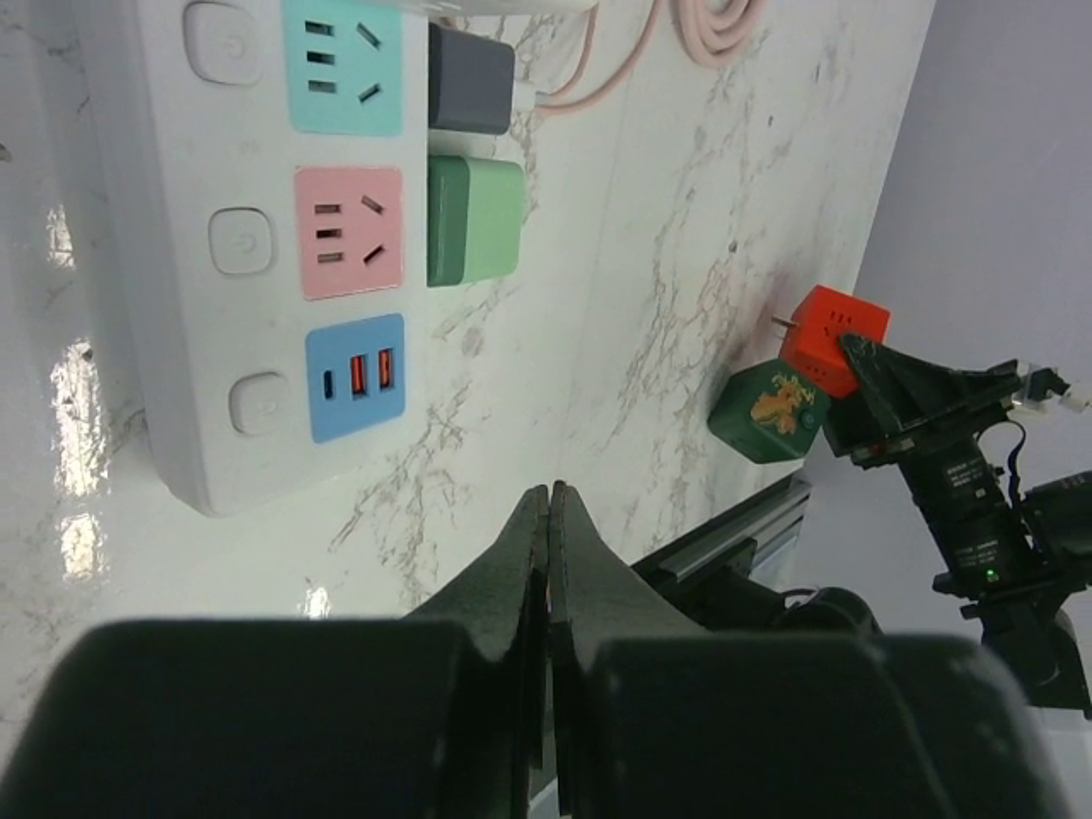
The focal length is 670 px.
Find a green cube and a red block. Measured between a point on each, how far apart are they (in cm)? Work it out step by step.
Green cube: pixel (475, 195), depth ≈ 21.4 cm
Red block: pixel (828, 314), depth ≈ 49.3 cm
Offset in the image plane ≈ 22.8 cm
Depth offset = 49.3 − 21.4 = 27.9 cm
Straight-line distance = √(offset in the image plane² + depth offset²) = √(22.8² + 27.9²) = 36.0 cm
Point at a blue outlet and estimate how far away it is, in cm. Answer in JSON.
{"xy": [343, 43], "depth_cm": 16.3}
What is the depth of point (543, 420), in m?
0.34
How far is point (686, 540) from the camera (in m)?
0.57
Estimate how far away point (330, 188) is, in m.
0.17
